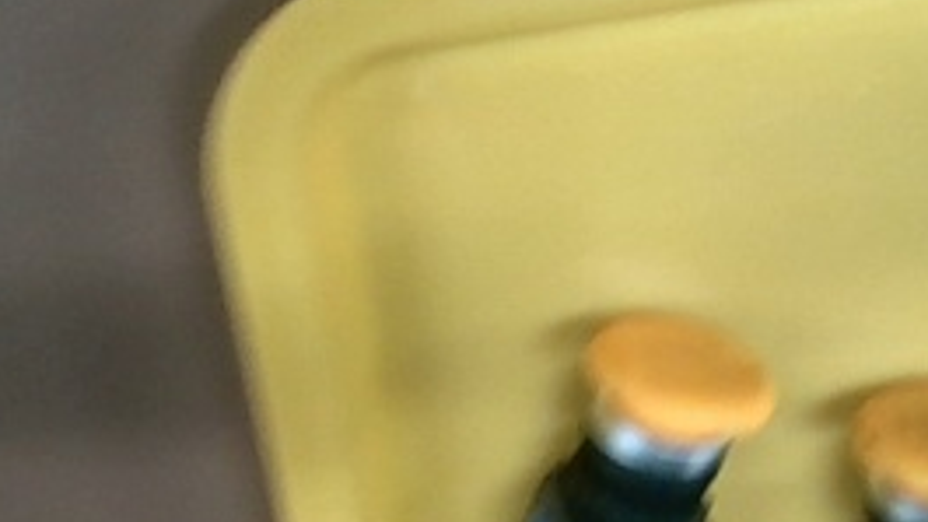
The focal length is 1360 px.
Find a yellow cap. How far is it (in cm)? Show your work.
Location: (670, 373)
Edges: (592, 336), (764, 422)
Apparent span = sqrt((764 - 592)^2 + (422 - 336)^2) = 192 px
True span ≈ 3.9 cm
Depth = focal length * true span / apparent span = 1360 * 3.9 / 192 = 27.6 cm
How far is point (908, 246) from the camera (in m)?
0.28
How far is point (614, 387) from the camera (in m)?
0.28
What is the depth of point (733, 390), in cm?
27.6
